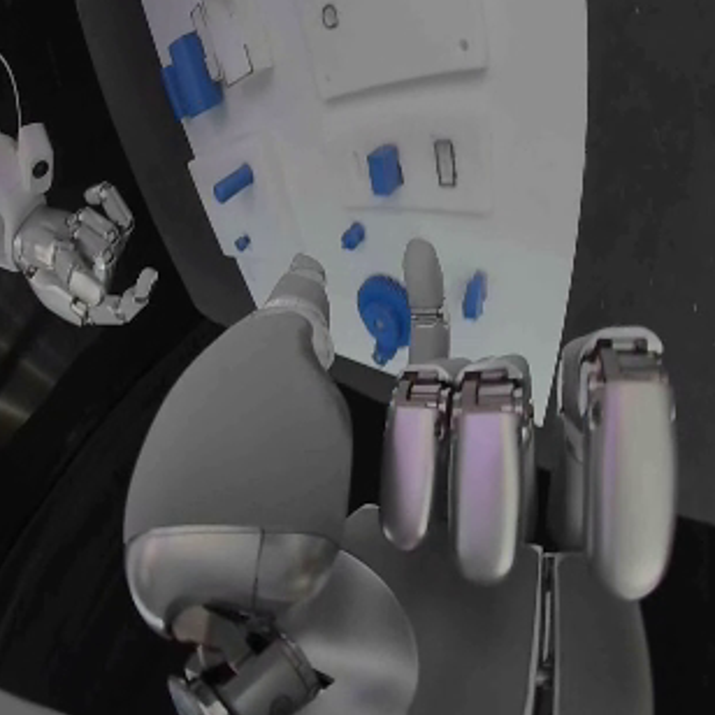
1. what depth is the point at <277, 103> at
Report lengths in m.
about 0.214 meters
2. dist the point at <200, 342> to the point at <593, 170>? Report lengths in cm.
about 105.2 centimeters
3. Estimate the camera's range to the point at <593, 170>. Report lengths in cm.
about 12.8 centimeters
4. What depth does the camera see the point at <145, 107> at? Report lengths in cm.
about 33.6 centimeters
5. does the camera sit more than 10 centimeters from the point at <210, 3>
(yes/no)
yes
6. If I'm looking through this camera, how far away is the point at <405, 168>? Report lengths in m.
about 0.183 meters
